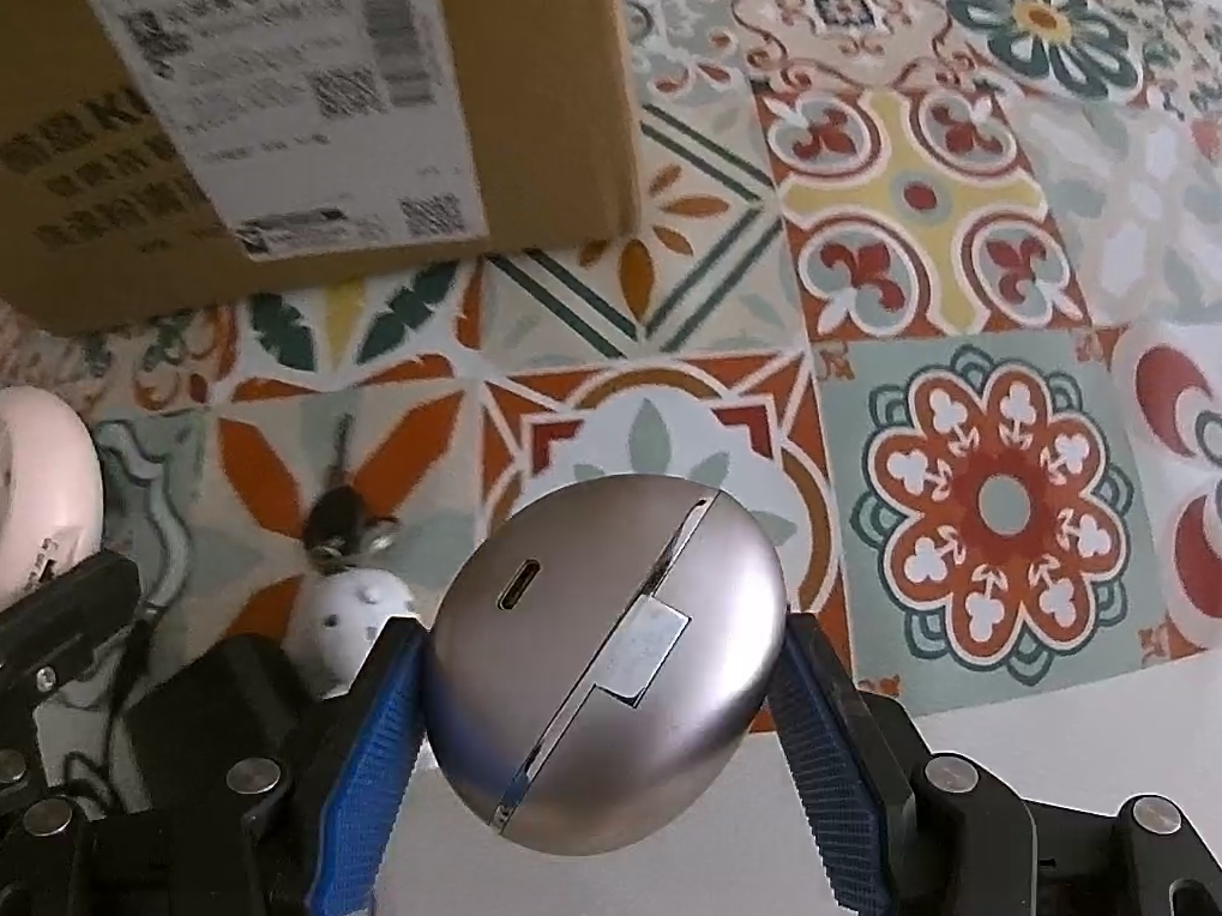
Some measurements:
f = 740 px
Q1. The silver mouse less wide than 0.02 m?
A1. No.

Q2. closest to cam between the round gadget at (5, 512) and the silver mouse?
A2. The silver mouse.

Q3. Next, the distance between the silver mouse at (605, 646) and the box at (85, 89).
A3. 0.169 m.

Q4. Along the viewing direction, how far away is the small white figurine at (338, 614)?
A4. 0.157 m.

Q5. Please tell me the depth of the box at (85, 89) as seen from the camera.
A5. 0.129 m.

